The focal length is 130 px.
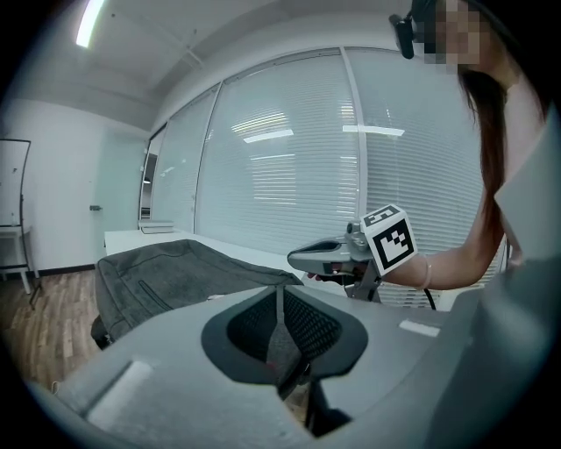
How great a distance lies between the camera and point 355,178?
54.7 centimetres

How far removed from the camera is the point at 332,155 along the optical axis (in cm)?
58.2

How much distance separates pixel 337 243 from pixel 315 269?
2.50 inches

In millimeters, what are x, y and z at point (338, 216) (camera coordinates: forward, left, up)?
(582, -273, 29)

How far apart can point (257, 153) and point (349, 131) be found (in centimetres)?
52.3

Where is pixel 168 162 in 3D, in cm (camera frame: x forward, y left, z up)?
(118.2, 128.4, 69.3)

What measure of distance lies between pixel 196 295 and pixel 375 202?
0.706 m

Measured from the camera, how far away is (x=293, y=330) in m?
0.088

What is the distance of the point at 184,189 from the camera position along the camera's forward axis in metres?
1.004

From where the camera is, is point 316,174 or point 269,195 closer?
point 316,174

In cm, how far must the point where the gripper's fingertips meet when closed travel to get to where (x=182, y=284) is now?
25.7

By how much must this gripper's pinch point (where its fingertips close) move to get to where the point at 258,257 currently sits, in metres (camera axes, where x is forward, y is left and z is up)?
(0.501, 0.111, -0.113)

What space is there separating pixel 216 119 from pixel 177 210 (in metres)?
0.877

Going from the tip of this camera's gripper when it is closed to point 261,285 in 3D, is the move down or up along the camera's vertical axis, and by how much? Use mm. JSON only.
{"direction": "down", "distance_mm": 96}

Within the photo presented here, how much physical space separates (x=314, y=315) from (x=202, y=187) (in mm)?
1088

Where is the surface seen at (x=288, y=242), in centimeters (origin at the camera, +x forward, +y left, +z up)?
(67.1, -4.6, -10.3)

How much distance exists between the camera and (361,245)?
0.168 m

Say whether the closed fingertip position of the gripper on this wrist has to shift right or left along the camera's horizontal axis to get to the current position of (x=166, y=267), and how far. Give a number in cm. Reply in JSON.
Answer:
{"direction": "left", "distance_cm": 27.2}

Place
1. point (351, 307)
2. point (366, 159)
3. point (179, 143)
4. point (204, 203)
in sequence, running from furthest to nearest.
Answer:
point (179, 143) → point (204, 203) → point (366, 159) → point (351, 307)

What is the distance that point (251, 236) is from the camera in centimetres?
75.4

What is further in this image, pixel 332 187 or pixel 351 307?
pixel 332 187

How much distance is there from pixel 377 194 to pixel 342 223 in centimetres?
21.0

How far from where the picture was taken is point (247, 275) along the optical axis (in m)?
0.328

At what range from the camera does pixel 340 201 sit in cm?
57.8

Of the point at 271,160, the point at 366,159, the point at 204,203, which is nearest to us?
the point at 366,159

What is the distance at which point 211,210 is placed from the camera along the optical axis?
2.864ft

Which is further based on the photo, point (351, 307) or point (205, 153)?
point (205, 153)
